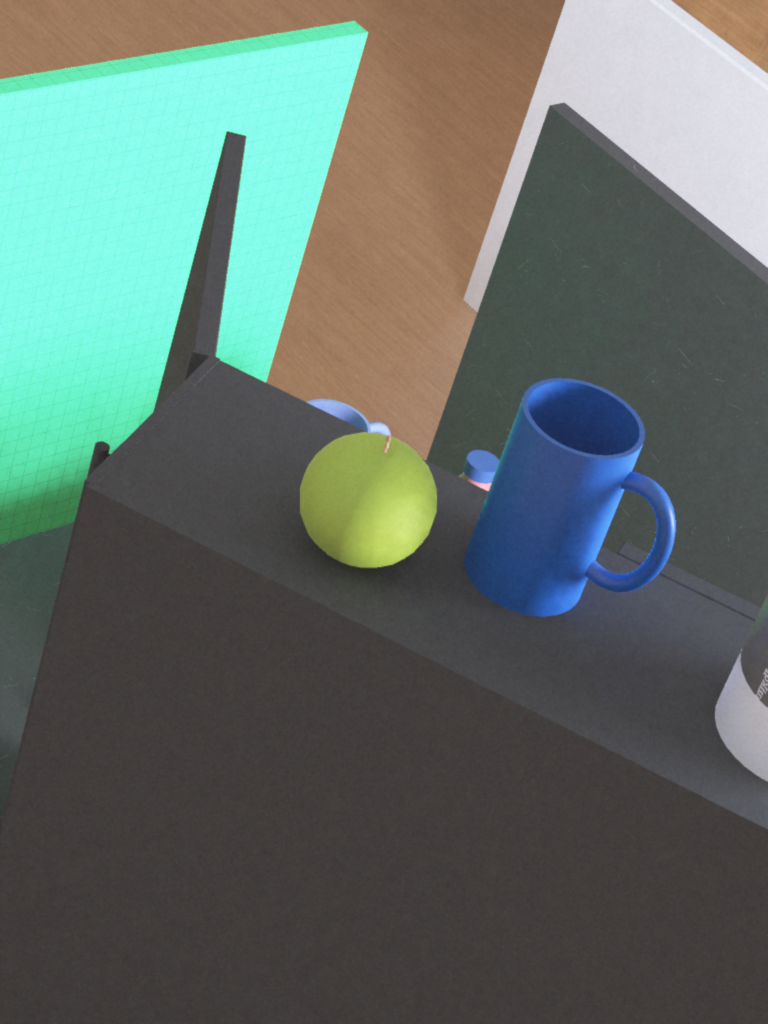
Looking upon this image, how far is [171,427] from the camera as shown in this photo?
1.428 m

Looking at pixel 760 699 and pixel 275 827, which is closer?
pixel 760 699

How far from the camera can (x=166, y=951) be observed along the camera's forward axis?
1.526 m

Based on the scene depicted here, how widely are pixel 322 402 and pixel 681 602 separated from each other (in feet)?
3.394

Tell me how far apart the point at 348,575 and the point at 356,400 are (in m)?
2.789

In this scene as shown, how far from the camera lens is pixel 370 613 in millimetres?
1349

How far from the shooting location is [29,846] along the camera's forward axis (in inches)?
60.16

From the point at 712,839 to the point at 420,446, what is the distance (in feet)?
9.174

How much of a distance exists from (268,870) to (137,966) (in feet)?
0.449

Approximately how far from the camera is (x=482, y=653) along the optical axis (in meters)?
1.348

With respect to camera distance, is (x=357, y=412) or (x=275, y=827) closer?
(x=275, y=827)

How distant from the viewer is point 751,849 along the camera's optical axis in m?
1.311

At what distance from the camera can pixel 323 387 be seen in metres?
4.154

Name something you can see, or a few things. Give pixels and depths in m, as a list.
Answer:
- mug (563, 501): 1.334 m

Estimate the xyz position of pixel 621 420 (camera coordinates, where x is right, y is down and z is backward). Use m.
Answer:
(0.126, -0.048, -1.365)

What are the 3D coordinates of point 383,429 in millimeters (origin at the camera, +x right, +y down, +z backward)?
(0, -78, -2439)

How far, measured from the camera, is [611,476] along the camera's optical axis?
1330 millimetres
